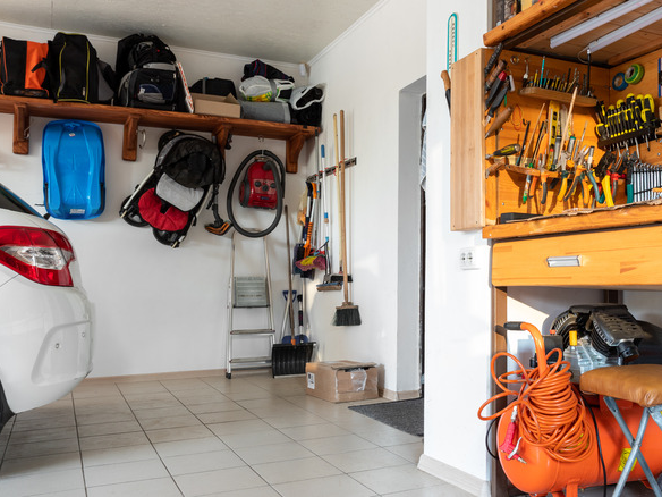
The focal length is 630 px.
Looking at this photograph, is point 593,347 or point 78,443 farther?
point 78,443

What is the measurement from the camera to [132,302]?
5.16 metres

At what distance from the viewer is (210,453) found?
9.34 feet

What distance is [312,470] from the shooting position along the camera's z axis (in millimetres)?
2585

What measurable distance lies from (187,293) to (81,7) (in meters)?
2.35

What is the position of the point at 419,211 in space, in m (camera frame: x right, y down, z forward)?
(0.62, -0.26, 4.32)

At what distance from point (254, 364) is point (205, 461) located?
2.78 m

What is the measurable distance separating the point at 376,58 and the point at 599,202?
260 centimetres

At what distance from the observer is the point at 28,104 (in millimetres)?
4636

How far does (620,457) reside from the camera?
1.98 metres

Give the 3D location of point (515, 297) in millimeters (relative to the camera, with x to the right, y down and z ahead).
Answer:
(677, 181, 2283)

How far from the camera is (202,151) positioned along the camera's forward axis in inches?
198

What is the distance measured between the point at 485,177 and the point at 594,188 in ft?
1.45

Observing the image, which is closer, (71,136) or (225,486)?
(225,486)

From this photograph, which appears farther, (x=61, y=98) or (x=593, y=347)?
(x=61, y=98)

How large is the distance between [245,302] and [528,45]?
355 cm

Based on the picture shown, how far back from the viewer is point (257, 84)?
532cm

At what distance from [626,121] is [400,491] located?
1638 millimetres

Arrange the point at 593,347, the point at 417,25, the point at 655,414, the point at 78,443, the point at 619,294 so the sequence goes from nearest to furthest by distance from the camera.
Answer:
the point at 655,414 → the point at 593,347 → the point at 619,294 → the point at 78,443 → the point at 417,25

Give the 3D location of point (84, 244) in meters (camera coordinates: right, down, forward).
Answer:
(-1.96, -0.03, 5.02)

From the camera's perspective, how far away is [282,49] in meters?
5.43

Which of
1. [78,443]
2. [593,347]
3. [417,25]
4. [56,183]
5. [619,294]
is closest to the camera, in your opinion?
[593,347]

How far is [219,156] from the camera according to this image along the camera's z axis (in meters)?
5.13
